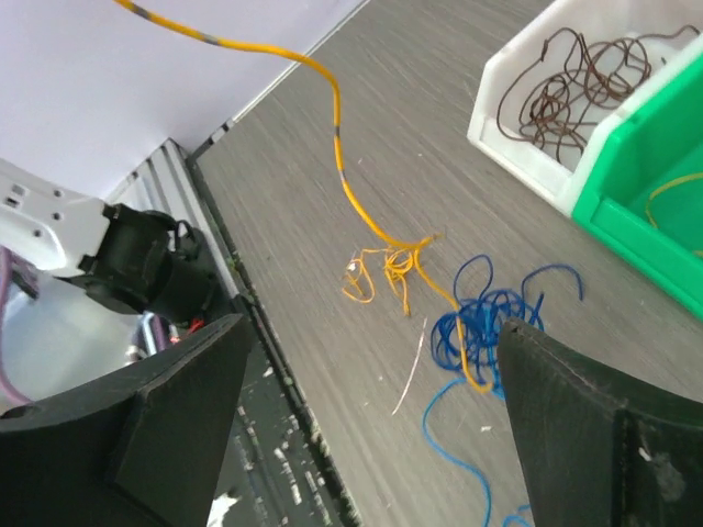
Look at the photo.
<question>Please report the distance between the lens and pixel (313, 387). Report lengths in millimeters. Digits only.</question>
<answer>412</answer>
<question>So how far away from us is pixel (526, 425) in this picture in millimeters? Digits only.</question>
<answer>116</answer>
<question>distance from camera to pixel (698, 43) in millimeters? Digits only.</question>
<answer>280</answer>
